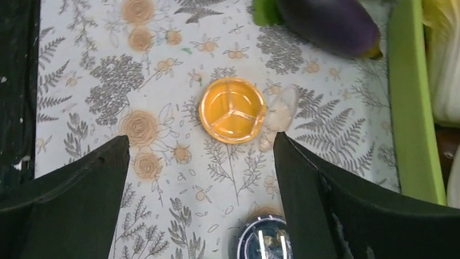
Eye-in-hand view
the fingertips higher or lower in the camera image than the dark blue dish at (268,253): higher
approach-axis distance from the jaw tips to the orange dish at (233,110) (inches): 5
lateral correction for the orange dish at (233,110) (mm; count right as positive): +33
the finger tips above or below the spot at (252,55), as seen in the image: below
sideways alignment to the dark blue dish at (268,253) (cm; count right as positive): +6
